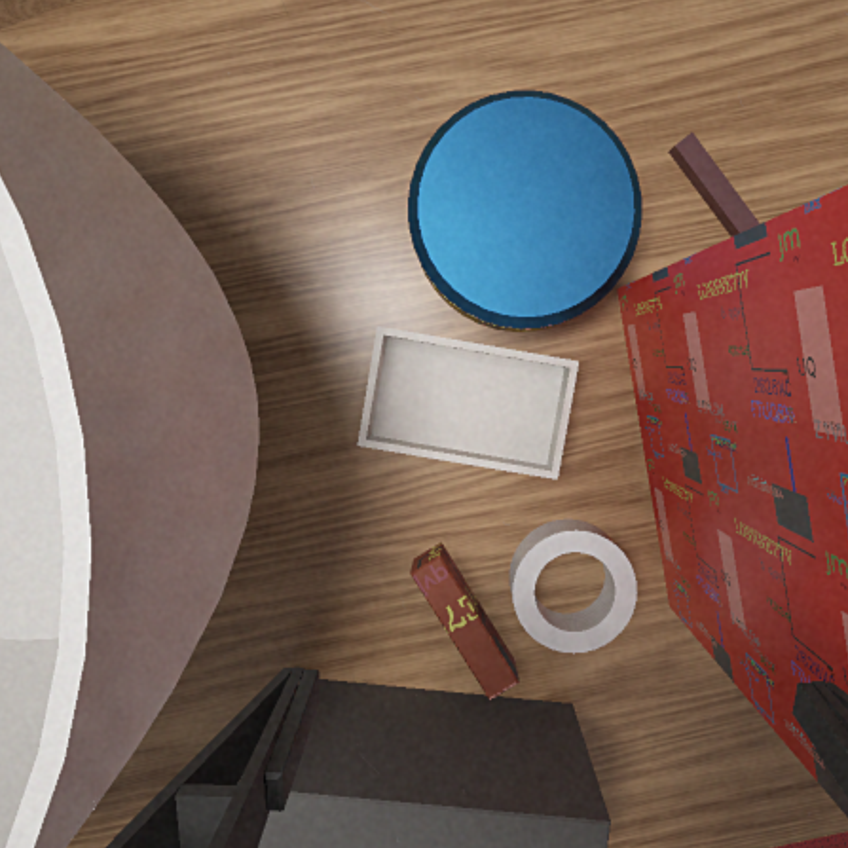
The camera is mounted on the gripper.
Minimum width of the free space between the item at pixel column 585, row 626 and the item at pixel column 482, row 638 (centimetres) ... 1.3
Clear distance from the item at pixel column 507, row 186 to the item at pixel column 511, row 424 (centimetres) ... 0.7
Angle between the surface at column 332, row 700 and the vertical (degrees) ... 0
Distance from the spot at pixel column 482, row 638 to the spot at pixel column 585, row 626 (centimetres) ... 4.1
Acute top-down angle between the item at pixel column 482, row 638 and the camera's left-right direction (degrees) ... 58
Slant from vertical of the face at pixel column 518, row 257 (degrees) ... 90
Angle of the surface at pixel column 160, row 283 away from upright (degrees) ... 3
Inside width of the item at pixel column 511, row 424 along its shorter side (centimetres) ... 4.1
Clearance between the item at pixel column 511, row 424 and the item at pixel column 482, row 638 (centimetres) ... 3.6
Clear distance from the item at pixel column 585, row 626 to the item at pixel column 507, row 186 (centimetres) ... 7.9
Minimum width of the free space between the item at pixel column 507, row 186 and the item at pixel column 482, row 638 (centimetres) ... 9.1
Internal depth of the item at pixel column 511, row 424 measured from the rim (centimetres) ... 1.5
